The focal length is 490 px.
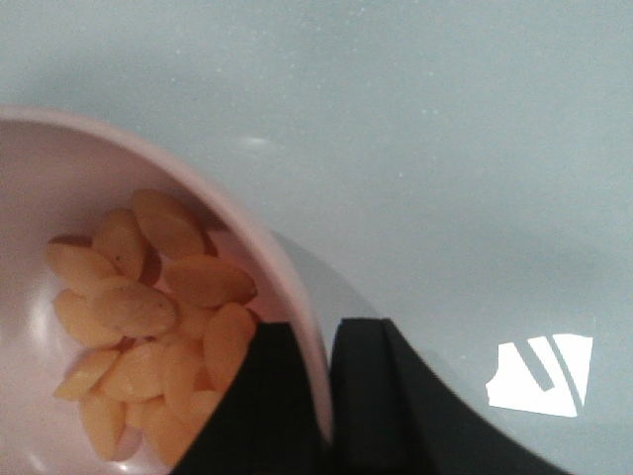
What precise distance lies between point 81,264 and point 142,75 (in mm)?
63

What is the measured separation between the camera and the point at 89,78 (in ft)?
0.53

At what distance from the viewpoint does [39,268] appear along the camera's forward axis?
0.14 metres

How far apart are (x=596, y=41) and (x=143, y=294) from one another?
0.476ft

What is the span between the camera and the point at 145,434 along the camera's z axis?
0.509 feet

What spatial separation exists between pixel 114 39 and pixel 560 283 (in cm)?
15.6

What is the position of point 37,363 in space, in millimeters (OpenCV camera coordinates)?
(-83, 41, 147)

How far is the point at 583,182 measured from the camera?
0.446ft

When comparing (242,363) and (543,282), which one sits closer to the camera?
(242,363)

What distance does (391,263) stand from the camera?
0.15 m

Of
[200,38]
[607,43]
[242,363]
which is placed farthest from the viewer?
[200,38]

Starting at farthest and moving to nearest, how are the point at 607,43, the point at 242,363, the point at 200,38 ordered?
the point at 200,38
the point at 607,43
the point at 242,363

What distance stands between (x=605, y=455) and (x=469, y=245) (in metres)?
0.07

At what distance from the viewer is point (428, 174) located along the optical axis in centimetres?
14.5

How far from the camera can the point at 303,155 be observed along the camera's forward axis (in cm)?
15.1

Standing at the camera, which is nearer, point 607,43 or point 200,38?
point 607,43

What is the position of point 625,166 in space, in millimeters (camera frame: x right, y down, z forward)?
(85, -16, 133)

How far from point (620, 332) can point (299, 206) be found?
3.90 inches

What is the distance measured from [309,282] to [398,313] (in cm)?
2.9

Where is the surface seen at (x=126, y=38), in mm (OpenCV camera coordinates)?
(-60, -60, 157)

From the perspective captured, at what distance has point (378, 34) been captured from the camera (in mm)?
143

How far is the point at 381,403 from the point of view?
3.25 inches

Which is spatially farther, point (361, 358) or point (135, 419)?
point (135, 419)
